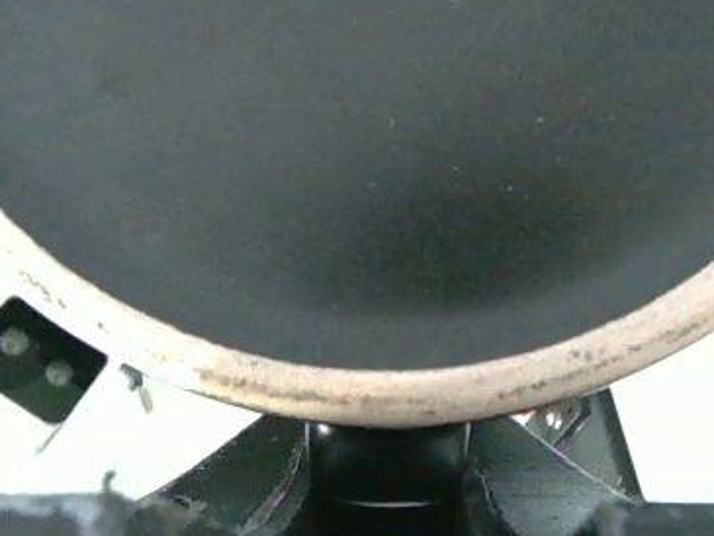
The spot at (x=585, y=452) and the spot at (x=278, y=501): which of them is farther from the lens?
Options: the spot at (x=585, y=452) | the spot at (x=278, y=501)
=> the spot at (x=585, y=452)
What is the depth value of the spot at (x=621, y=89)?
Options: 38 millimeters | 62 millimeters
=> 62 millimeters
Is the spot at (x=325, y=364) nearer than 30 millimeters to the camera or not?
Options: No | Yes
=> No
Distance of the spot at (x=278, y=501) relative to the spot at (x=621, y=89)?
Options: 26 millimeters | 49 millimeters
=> 49 millimeters
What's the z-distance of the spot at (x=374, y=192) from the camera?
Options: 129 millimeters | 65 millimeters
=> 65 millimeters
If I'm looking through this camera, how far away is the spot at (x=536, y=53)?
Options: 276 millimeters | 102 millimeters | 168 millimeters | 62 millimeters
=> 62 millimeters
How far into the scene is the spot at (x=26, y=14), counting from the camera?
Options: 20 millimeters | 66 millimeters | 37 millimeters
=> 66 millimeters
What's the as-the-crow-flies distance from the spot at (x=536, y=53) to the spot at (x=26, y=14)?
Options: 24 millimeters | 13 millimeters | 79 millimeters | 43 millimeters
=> 43 millimeters
